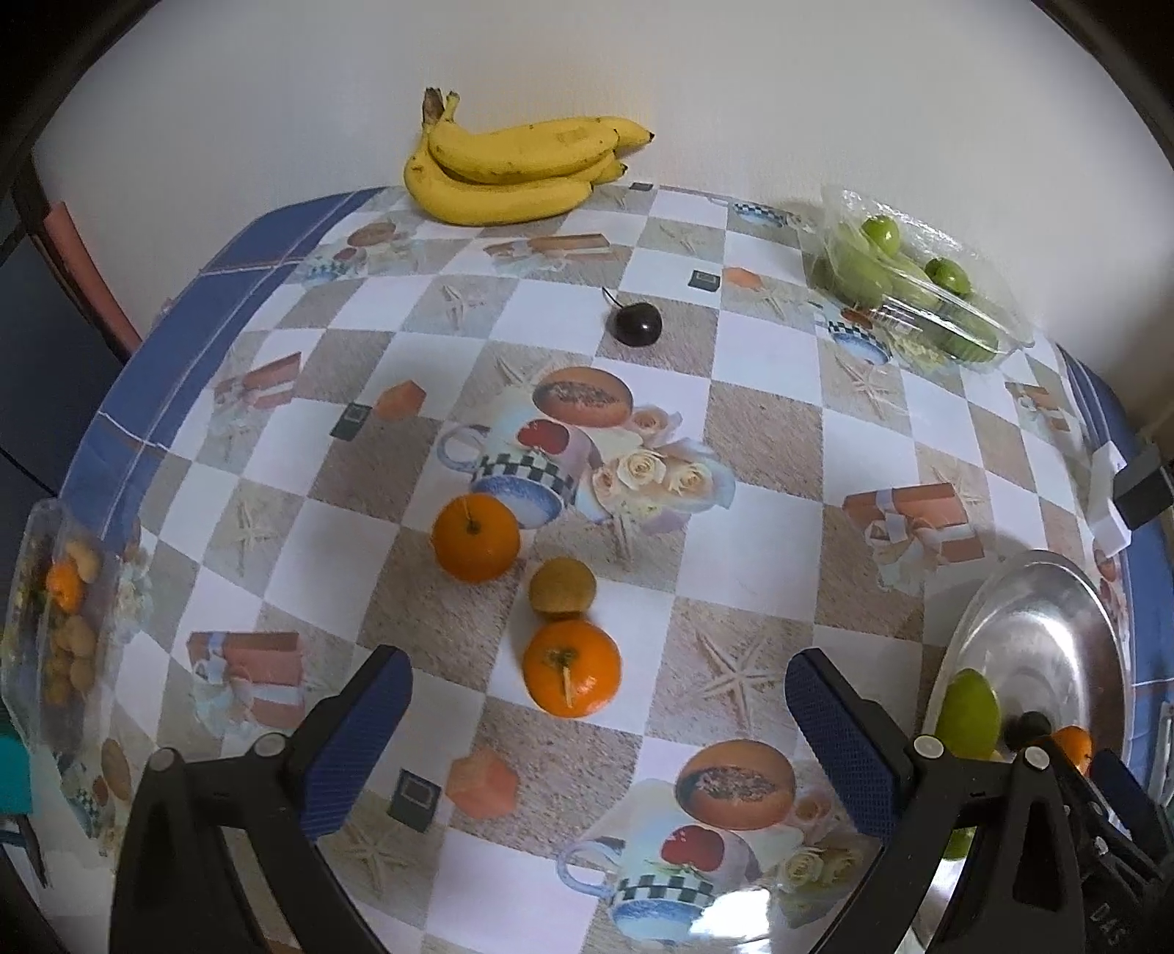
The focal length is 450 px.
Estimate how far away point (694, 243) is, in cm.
30.1
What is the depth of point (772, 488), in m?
0.212
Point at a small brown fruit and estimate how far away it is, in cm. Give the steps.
Pixel: (562, 585)
Edge pixels: (527, 588), (596, 588)
Span in the image = 596 − 527 = 69 px
Physical span ≈ 2.8 cm
Depth = focal length × physical span ÷ span in the image = 450 × 2.8 ÷ 69 = 18.3 cm
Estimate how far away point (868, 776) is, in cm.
6.4
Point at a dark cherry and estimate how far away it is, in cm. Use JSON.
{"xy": [637, 323], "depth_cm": 23.5}
